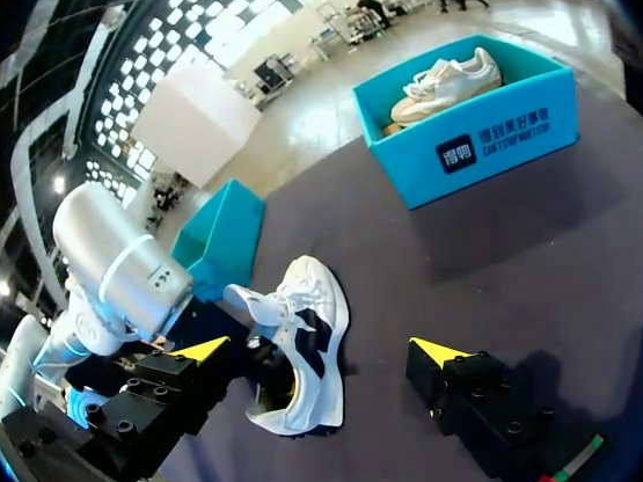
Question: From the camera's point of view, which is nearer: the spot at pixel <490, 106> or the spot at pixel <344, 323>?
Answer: The spot at pixel <490, 106>

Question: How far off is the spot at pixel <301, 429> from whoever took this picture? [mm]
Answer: 230 mm

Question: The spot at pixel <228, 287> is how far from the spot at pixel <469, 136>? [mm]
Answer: 375 mm

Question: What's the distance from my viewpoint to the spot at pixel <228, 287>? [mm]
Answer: 281 mm

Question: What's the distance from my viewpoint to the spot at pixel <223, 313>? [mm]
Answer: 247 mm

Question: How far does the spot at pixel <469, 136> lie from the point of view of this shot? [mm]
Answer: 266 mm

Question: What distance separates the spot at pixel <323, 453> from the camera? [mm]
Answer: 245 mm

